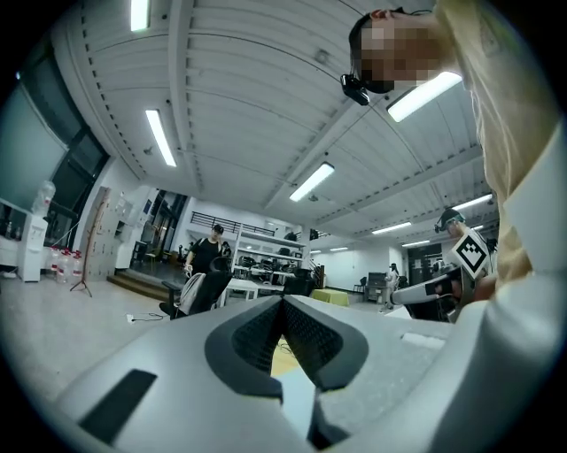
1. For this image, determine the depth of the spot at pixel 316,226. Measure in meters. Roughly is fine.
4.8 m.
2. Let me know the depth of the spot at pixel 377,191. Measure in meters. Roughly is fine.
2.8 m.
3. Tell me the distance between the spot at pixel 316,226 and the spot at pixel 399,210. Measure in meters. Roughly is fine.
2.8 m.
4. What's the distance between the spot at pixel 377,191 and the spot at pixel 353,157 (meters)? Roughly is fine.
1.3 m.
